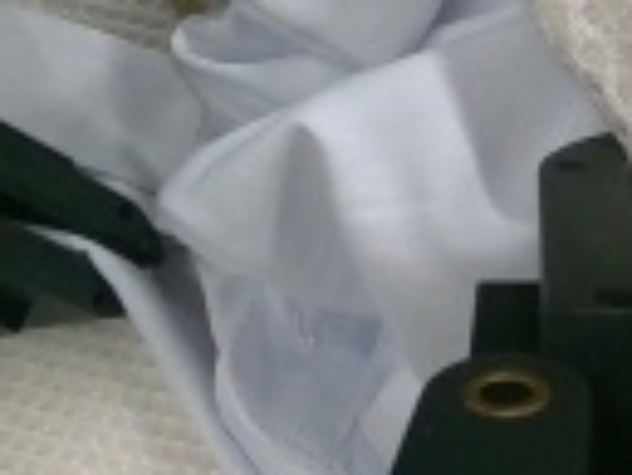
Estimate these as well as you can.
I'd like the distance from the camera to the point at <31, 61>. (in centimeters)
21.6 centimeters

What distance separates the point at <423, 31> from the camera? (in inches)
6.6 inches

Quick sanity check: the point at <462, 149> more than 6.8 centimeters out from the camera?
Yep

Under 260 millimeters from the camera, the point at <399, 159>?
Yep

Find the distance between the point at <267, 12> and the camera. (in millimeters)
170 millimeters

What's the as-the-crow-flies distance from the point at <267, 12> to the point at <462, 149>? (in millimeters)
47 millimeters

